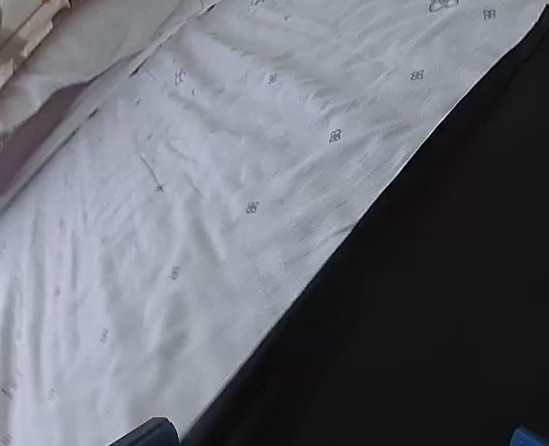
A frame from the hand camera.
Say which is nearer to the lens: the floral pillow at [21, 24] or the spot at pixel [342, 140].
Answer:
spot at pixel [342, 140]
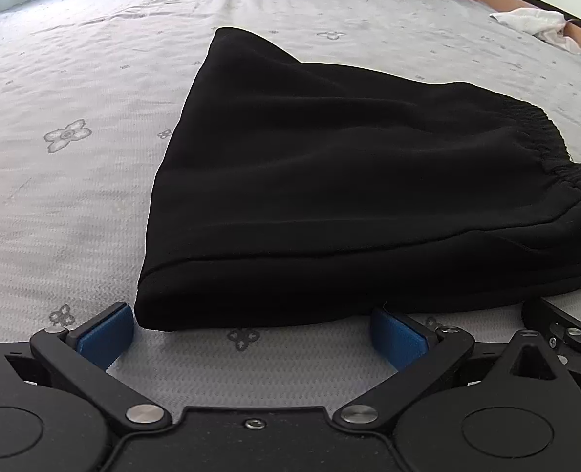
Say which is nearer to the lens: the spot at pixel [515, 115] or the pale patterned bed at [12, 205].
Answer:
pale patterned bed at [12, 205]
